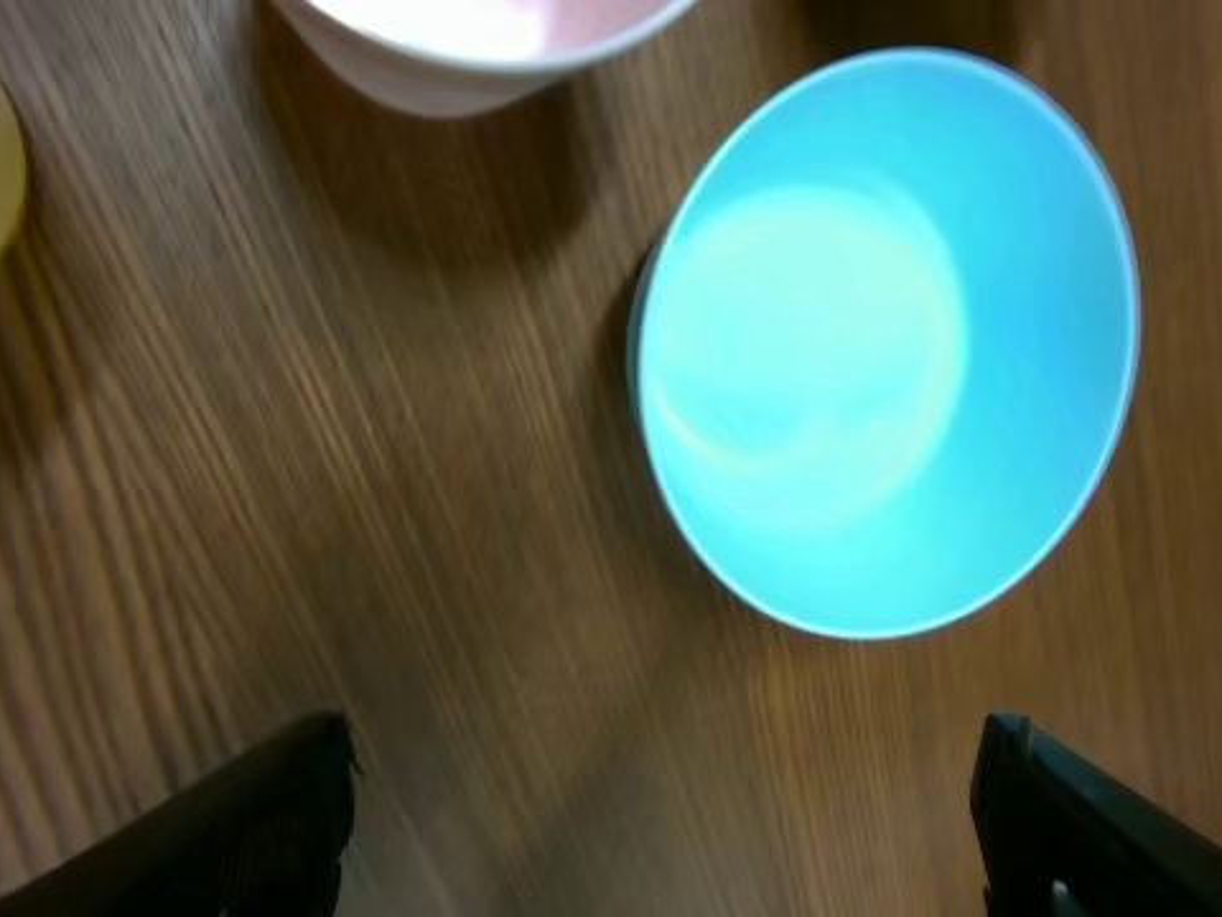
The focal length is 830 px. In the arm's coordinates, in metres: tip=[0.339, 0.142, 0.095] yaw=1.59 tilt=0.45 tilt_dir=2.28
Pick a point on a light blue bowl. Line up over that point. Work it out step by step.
Light blue bowl: at (884, 309)
Where the gripper would land: (504, 524)
Offset right in the image ~ 0.102 m
Offset up in the image ~ 0.052 m
Image right, in the arm's axes = (cos(yaw), sin(yaw)) = (cos(1.59), sin(1.59)) = (-0.019, 1.000)
Image up, in the arm's axes = (-sin(yaw), cos(yaw)) = (-1.000, -0.019)
Move = offset right * image right + offset up * image up = 0.102 * (-0.019, 1.000) + 0.052 * (-1.000, -0.019) = (-0.054, 0.101) m
Target = tip + move = (0.339, 0.142) + (-0.054, 0.101) = (0.285, 0.243) m
Distance to move = sqrt((-0.054)**2 + 0.101**2) = 0.115 m
Lined up before moving (within 0.02 m)? 0.115 >= 0.02, so no
